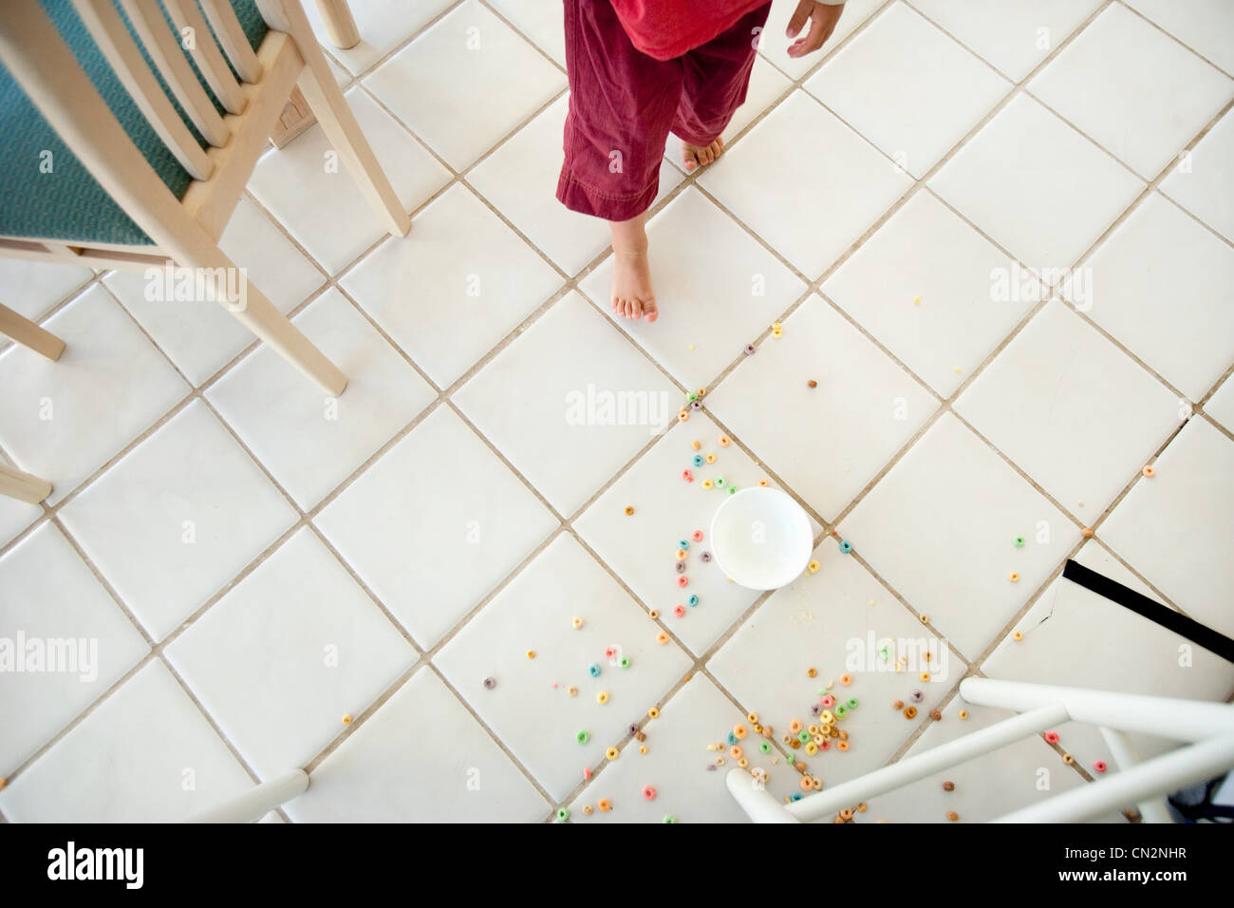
1. How about the white metal chair leg at pixel (928, 763), does it exceed 0.2 feet across? Yes or no?
no
2. At what distance from the camera does the square floor tile at pixel (562, 665) appear? Report lengths in feet. Tell me briefly.
Roughly 4.4 feet from the viewpoint.
3. What depth does the camera see the white plastic bowl at pixel (761, 538) at? Report lengths in feet. Tell me briefly.
Roughly 4.6 feet.
